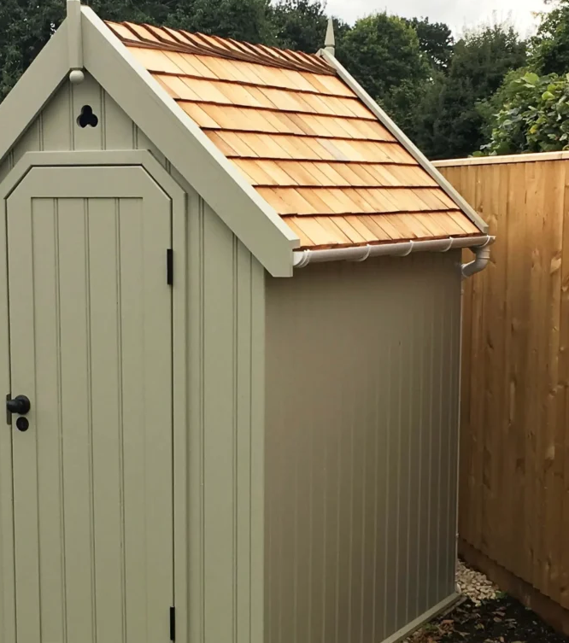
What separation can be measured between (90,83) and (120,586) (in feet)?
6.75

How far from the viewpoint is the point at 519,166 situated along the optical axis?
20.4 feet

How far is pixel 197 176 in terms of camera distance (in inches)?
168

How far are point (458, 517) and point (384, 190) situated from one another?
2732 millimetres

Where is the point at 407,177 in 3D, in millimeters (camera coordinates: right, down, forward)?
(623, -729, 5773)

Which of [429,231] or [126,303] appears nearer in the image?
[126,303]

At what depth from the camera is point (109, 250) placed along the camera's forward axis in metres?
4.52

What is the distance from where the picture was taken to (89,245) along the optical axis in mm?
4552

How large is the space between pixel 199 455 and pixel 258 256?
86 centimetres

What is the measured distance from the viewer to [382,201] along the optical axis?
5.22 metres

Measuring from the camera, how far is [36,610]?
480 cm

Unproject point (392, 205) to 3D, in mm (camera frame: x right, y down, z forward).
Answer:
(499, -537, 5283)

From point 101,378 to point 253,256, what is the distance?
33.8 inches

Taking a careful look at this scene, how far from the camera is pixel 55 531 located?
15.5 ft

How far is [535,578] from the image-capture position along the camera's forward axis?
6061mm

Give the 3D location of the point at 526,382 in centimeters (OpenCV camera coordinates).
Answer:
(130, 33, 612)

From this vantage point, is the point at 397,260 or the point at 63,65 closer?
the point at 63,65

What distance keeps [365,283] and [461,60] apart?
29.9 m

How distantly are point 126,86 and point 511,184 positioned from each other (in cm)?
271

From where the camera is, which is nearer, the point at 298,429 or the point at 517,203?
the point at 298,429

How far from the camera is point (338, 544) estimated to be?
16.4 feet
